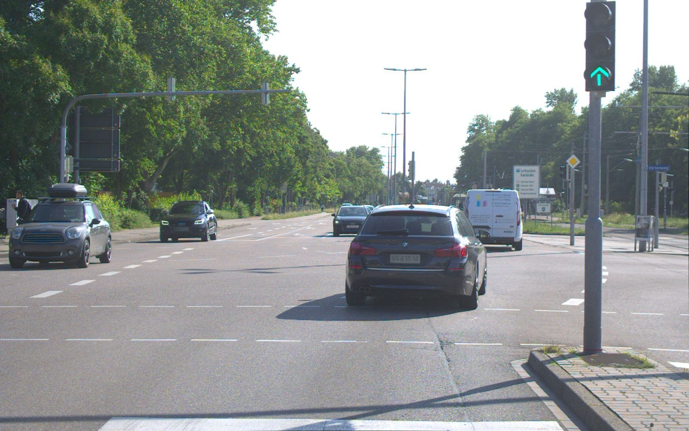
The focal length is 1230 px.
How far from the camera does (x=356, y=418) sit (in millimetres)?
8589

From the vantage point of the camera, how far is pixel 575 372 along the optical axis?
33.1ft

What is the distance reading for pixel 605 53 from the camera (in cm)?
1101

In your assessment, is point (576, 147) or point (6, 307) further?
point (576, 147)

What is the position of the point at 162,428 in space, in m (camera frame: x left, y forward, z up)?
(1.19, 8.16, -1.43)

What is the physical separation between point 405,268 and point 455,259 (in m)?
0.66

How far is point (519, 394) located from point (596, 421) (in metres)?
1.29

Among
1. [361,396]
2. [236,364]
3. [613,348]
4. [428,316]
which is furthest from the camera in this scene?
[428,316]

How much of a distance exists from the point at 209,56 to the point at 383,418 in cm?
4761

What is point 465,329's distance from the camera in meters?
14.7

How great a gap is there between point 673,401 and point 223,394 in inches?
133

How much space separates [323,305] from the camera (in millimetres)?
17435

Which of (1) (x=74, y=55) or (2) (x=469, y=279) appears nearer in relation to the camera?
(2) (x=469, y=279)

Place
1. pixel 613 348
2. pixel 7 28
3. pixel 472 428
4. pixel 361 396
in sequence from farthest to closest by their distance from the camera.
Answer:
1. pixel 7 28
2. pixel 613 348
3. pixel 361 396
4. pixel 472 428

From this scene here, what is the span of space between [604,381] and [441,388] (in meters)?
1.29

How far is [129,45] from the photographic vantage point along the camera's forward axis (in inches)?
1906

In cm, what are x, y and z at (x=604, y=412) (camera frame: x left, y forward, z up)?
(-177, 831, -135)

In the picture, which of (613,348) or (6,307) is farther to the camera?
(6,307)

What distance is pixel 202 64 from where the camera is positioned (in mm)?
54561

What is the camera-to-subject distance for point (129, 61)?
47087mm

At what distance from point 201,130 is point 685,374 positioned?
212 feet

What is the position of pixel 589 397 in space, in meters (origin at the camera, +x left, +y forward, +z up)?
(-1.77, 8.83, -1.33)

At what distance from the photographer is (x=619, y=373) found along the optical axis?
1001 centimetres
